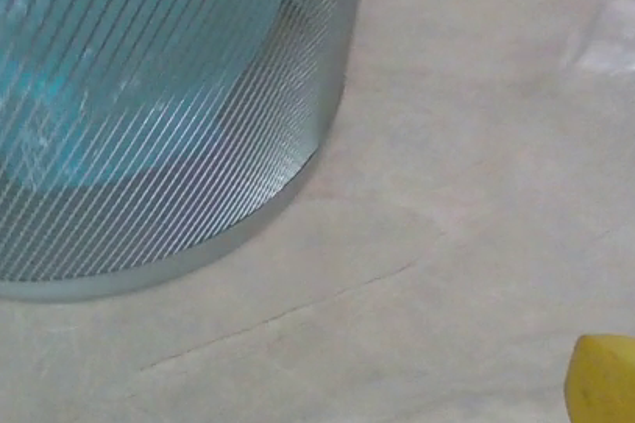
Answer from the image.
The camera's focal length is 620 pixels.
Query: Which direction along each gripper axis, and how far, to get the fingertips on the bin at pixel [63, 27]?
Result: Move 45mm to the left, 37mm up and 58mm forward.
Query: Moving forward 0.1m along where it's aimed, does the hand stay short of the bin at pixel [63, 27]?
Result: no
